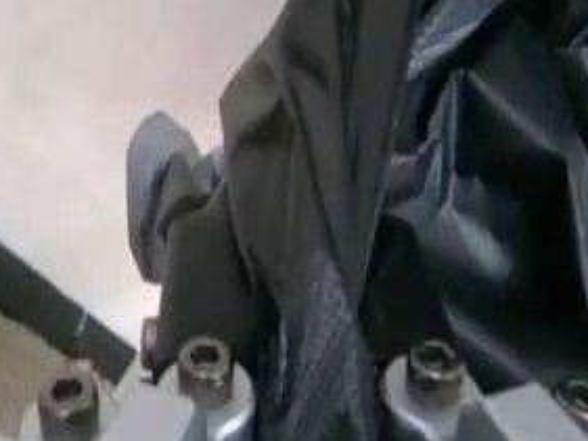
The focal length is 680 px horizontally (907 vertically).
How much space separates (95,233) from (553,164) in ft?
1.34

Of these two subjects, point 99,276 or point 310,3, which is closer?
point 310,3

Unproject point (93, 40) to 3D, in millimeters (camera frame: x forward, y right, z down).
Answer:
(366, -112, -75)

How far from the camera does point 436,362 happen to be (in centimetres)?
9.8

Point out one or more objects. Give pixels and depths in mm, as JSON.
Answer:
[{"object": "wrinkled bag", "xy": [538, 118], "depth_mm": 143}]

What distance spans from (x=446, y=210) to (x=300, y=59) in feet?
0.14

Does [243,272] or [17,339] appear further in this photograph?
[17,339]

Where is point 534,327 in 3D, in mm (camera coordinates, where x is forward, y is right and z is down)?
(143, 48, 16)

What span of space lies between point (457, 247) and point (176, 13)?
0.827 ft

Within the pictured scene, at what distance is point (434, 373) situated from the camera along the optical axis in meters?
0.09

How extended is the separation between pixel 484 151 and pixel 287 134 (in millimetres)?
50

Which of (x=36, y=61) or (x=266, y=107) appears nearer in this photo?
(x=266, y=107)

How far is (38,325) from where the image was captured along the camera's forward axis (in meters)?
0.57

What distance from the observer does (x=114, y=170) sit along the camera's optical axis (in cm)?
44.6

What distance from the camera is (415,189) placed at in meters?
0.14

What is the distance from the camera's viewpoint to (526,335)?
0.14 metres

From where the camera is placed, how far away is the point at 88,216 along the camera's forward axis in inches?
18.89

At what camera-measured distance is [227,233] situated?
116 millimetres
